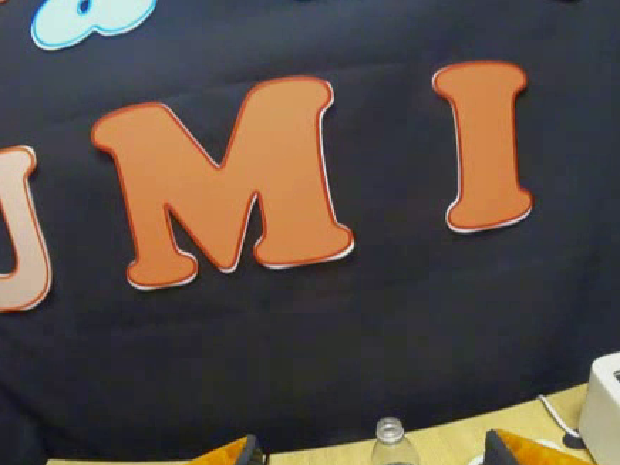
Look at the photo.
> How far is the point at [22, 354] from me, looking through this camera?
around 29 in
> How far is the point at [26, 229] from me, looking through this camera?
around 26 in
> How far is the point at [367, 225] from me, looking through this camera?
around 26 in
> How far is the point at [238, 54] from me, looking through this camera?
around 24 in
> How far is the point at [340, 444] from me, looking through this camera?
around 30 in
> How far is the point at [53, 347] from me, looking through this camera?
around 28 in
